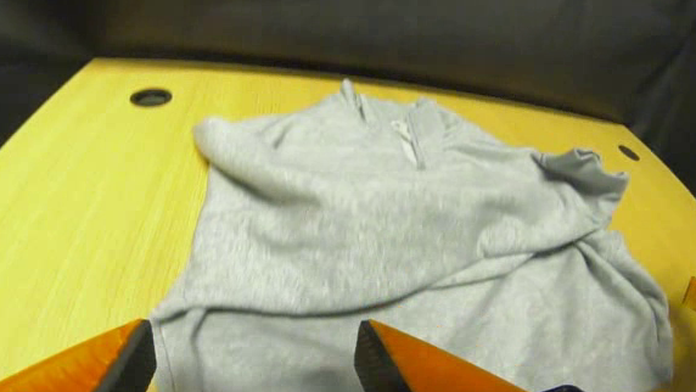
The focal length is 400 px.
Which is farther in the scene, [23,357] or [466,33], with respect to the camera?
[466,33]

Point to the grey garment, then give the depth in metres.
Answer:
(383, 259), 0.248 metres

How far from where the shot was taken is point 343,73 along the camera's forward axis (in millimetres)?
565

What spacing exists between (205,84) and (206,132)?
0.174 metres

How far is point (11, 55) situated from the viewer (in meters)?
0.369

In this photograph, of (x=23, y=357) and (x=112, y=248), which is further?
(x=112, y=248)

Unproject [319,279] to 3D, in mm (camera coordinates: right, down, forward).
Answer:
(-16, 59, 239)

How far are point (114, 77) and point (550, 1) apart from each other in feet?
2.287

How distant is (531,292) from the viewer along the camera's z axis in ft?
0.932

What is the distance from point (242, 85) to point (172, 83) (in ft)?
0.312

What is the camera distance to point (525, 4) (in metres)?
0.517

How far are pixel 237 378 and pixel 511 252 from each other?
0.229 meters

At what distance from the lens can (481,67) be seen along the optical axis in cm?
59.7

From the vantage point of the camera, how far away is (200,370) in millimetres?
189

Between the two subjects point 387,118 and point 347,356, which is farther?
point 387,118

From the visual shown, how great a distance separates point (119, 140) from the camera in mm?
339

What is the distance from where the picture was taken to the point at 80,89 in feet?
1.311

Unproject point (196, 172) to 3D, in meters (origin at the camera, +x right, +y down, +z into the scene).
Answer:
(-0.136, -0.023, 0.330)
